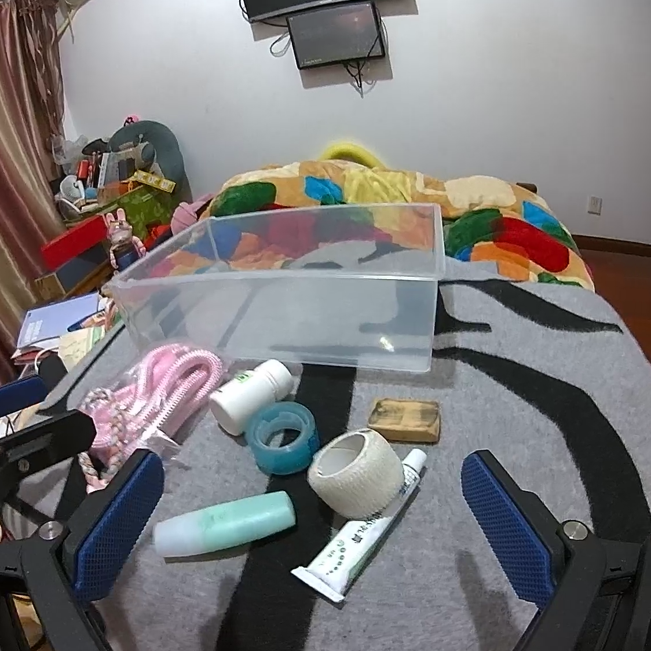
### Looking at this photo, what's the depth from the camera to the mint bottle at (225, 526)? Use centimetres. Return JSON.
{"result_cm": 14.9}

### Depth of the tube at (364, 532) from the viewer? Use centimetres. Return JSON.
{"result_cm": 13.9}

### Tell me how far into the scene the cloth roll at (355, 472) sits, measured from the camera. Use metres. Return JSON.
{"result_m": 0.139}

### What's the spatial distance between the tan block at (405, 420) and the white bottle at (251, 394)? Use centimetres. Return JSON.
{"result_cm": 8.8}

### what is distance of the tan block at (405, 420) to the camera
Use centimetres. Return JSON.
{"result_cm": 18.7}

